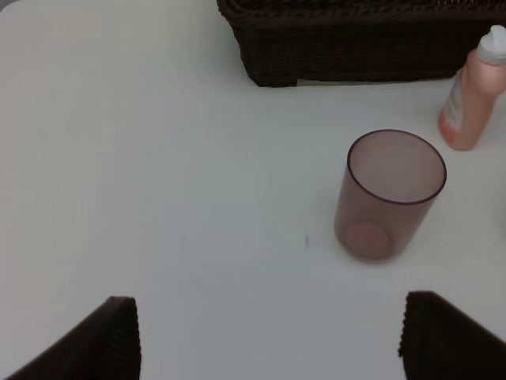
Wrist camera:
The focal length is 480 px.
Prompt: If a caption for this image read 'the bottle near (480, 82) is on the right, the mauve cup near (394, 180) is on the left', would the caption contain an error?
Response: no

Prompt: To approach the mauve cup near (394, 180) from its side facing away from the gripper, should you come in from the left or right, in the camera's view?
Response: right

